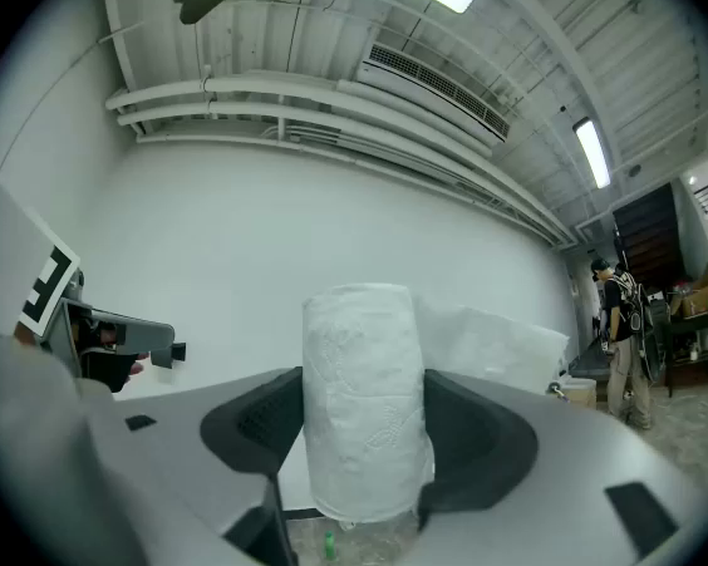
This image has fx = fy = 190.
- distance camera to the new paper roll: 4 inches
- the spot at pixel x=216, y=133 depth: 44 inches
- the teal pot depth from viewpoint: not visible
